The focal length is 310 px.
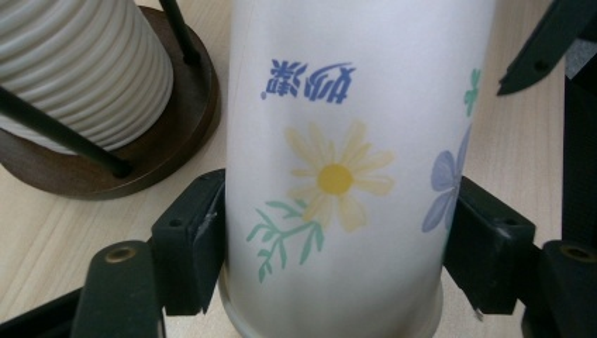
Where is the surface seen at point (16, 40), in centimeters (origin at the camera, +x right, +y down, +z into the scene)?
(-7.5, -3.4, 8.1)

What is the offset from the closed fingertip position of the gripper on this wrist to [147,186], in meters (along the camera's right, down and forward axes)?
(-0.080, 0.001, 0.029)

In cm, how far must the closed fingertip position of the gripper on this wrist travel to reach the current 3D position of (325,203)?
5.9

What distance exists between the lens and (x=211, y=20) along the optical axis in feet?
0.589

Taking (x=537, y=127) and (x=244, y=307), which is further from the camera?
(x=537, y=127)

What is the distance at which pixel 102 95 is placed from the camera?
11.1cm

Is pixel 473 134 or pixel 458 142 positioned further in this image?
pixel 473 134

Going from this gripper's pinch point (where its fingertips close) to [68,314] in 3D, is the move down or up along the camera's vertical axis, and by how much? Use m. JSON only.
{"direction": "down", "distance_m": 0.020}

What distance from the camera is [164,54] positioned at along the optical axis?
0.142m

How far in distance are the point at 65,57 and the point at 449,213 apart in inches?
4.56

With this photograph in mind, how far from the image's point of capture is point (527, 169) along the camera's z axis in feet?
0.501

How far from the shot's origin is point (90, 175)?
134mm

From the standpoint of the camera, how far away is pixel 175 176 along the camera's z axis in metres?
0.146

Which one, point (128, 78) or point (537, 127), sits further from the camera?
point (537, 127)

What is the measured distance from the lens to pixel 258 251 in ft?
0.203

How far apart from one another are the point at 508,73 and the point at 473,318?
0.333 feet

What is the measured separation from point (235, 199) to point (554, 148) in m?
0.174

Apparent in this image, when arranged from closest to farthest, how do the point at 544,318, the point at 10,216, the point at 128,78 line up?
the point at 544,318 < the point at 128,78 < the point at 10,216

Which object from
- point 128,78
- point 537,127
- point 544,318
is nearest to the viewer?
point 544,318

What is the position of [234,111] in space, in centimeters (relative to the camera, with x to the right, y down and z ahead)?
(-1.3, -1.2, 6.3)

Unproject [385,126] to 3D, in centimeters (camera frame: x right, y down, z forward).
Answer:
(1.4, -0.7, 5.1)

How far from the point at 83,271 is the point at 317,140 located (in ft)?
0.438

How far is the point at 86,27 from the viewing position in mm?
94

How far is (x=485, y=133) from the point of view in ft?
0.522

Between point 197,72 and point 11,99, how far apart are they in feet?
0.269

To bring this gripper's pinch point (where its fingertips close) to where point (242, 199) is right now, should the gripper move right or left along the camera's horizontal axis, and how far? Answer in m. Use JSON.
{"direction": "left", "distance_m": 0.021}

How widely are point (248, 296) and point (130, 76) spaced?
98mm
